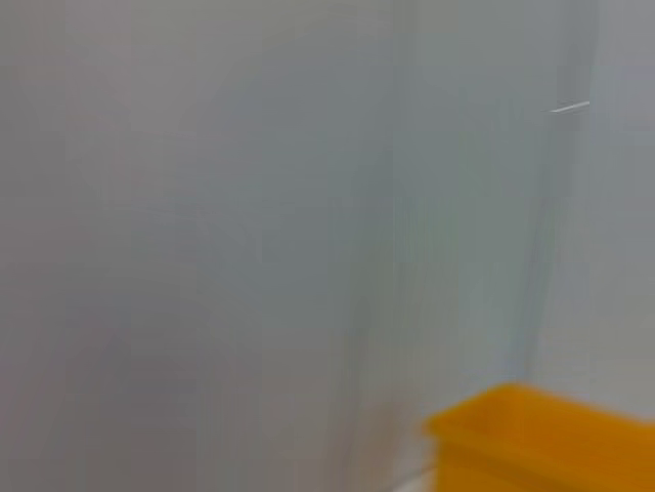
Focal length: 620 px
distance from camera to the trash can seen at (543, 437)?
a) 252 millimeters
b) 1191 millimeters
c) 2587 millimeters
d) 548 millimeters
d
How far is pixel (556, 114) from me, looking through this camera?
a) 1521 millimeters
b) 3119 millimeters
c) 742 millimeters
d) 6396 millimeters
c
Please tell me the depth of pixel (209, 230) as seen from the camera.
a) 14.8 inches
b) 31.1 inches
a
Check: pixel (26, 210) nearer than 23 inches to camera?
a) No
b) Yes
b
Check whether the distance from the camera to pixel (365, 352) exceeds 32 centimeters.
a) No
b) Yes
b
